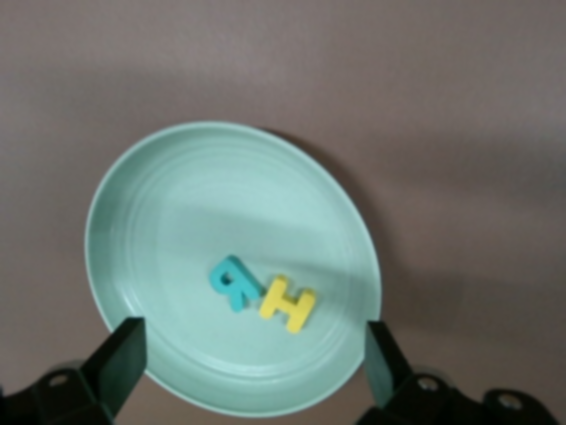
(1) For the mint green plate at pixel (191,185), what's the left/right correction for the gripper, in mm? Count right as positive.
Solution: -49
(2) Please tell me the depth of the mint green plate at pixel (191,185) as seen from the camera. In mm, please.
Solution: 249
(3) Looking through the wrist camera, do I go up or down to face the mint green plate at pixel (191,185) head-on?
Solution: up
